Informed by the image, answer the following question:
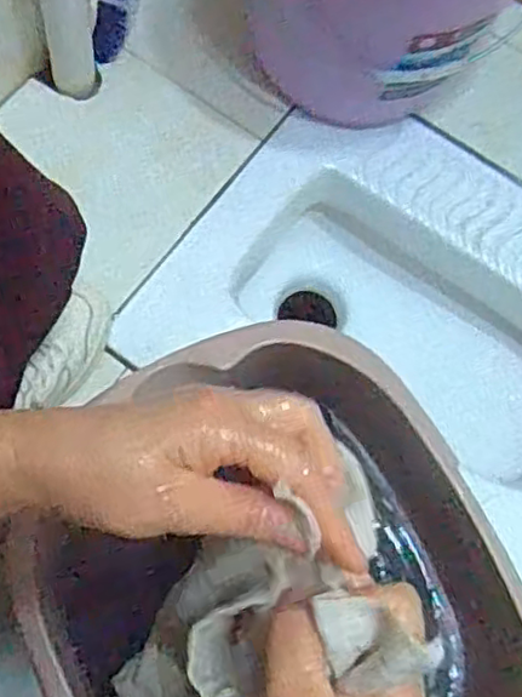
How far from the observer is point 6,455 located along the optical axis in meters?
0.300

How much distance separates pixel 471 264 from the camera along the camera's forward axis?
0.868 metres

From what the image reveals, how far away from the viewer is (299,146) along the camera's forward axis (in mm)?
865

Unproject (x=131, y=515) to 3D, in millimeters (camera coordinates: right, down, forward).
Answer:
(-52, 65, 305)

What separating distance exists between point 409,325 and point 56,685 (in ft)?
1.970

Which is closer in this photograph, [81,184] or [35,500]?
[35,500]

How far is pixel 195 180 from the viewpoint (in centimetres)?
83.3

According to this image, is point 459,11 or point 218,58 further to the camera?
point 218,58

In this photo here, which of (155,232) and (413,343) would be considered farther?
(413,343)

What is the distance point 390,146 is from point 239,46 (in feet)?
0.715

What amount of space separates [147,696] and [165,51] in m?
0.695

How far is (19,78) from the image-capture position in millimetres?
827

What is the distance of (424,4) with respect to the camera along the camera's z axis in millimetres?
709

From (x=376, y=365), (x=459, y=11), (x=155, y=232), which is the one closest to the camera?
(x=376, y=365)

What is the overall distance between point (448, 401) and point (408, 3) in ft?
1.543

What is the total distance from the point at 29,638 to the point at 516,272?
61.8 centimetres

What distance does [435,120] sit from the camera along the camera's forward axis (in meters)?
0.907

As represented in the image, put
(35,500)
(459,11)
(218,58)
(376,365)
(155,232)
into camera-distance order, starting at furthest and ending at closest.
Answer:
(218,58)
(155,232)
(459,11)
(376,365)
(35,500)

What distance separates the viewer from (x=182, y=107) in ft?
2.834

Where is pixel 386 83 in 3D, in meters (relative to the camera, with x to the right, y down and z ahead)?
(0.129, -0.275, 0.767)

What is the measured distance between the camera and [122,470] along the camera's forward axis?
301 mm

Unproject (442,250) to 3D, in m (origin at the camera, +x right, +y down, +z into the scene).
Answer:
(0.207, -0.116, 0.879)

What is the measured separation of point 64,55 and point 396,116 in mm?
394
